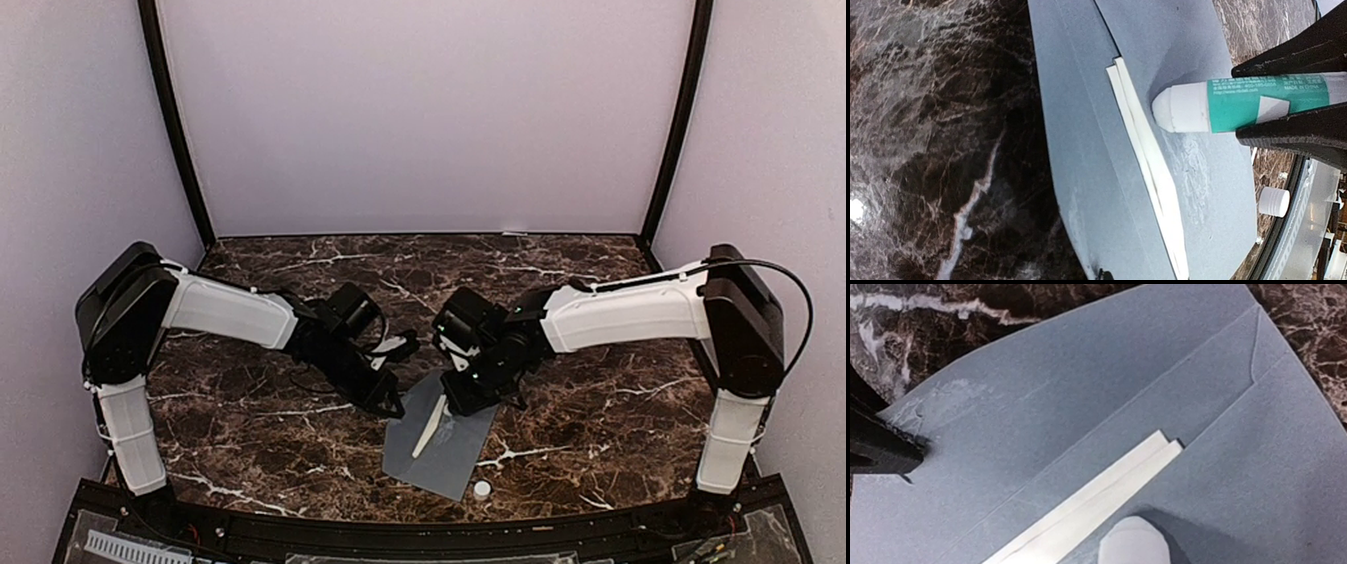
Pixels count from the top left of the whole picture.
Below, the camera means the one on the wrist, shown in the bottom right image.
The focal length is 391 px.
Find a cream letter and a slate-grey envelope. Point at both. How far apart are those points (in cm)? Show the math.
Cream letter: at (1066, 516), depth: about 12.2 cm
Slate-grey envelope: at (1293, 499), depth: about 10.9 cm
Gap across the image: about 6.9 cm
Depth gap = 12.2 - 10.9 = 1.3 cm
Straight-line distance = sqrt(gap across the image^2 + depth gap^2) = sqrt(6.9^2 + 1.3^2) = 7.0 cm
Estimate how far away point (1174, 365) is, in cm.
11.0
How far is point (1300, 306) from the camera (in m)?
0.10
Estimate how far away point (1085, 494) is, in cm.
12.0
